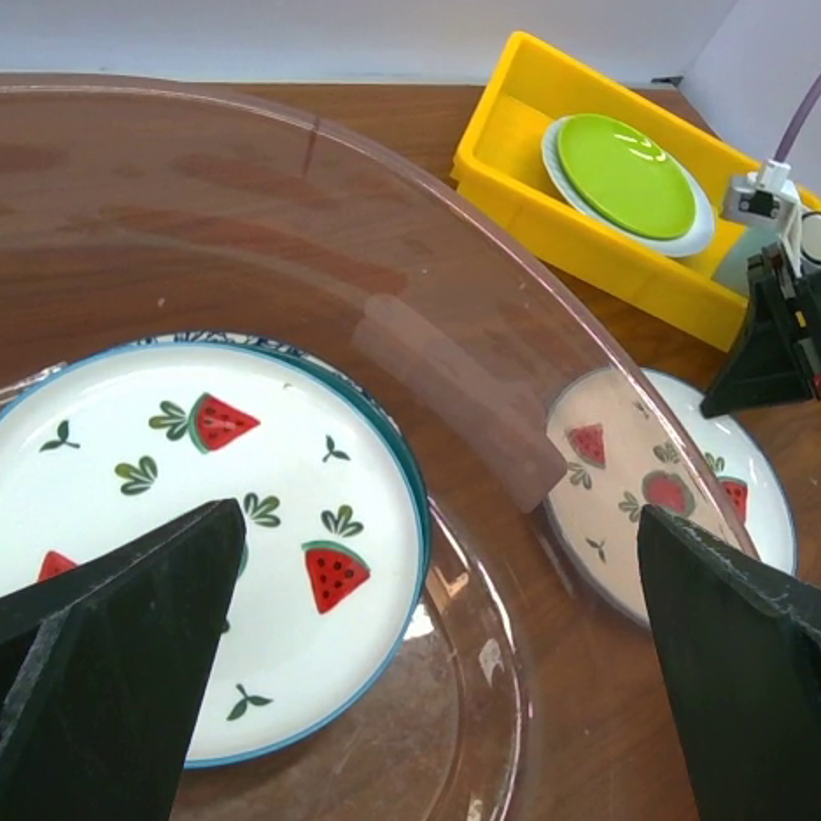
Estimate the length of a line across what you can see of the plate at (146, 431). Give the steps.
Actual size ≈ 20.5 cm
Edges: (4, 410), (395, 649)
Size in the image = √((395 - 4)² + (649 - 410)²) = 458 px
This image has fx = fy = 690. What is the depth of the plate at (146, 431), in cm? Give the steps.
Depth = focal length · actual size / size in the image = 690 · 20.5 / 458 = 30.9 cm
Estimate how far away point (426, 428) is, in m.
0.443
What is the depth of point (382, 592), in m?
0.338
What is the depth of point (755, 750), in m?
0.089
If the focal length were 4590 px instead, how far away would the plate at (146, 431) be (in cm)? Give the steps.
Depth = focal length · actual size / size in the image = 4590 · 20.5 / 458 = 205.4 cm
